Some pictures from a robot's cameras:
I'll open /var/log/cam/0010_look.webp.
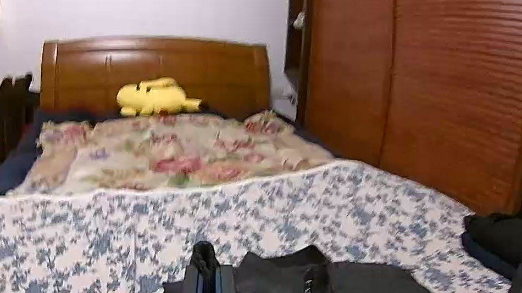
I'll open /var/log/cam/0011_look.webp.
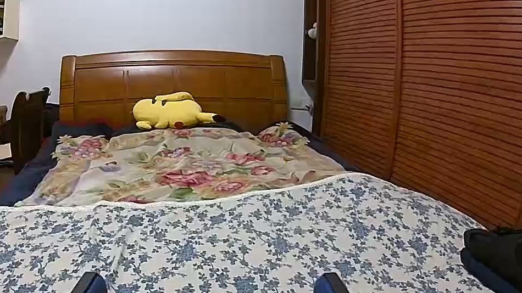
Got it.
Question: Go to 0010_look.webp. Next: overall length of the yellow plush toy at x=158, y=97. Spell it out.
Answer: Thirty-nine centimetres

